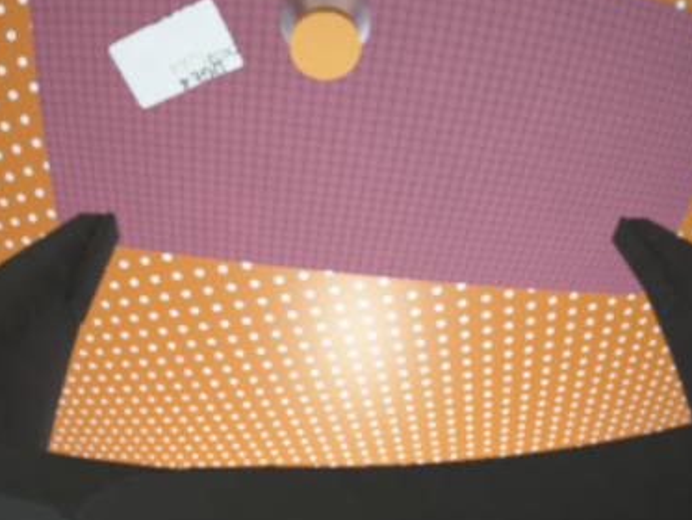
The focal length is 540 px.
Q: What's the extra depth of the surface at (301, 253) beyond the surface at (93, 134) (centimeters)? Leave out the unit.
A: 8.0
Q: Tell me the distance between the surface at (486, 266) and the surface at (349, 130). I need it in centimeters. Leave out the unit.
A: 18.4
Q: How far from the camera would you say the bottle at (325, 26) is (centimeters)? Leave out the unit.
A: 20.6
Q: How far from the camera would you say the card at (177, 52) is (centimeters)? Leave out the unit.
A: 34.2
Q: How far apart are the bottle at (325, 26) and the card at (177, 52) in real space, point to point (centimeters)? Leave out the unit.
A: 18.2
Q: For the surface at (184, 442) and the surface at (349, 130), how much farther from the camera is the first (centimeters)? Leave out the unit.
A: 28.6
